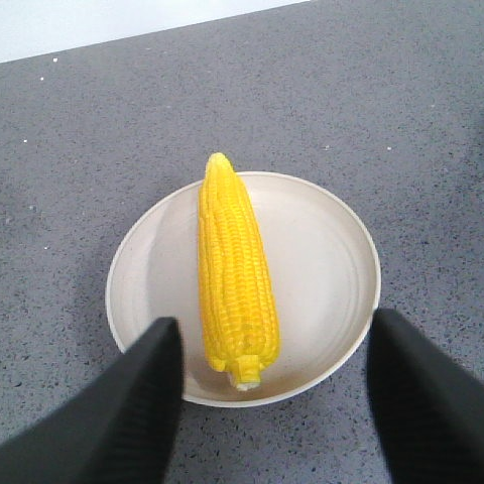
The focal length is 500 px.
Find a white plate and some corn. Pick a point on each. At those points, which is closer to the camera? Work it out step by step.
White plate: pixel (320, 247), depth ≈ 38.3 cm
Corn: pixel (241, 342), depth ≈ 30.6 cm
Depths: 30.6 < 38.3
Closer to the camera: corn
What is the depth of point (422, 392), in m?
0.085
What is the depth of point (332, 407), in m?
0.314
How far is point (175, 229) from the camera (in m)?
0.394
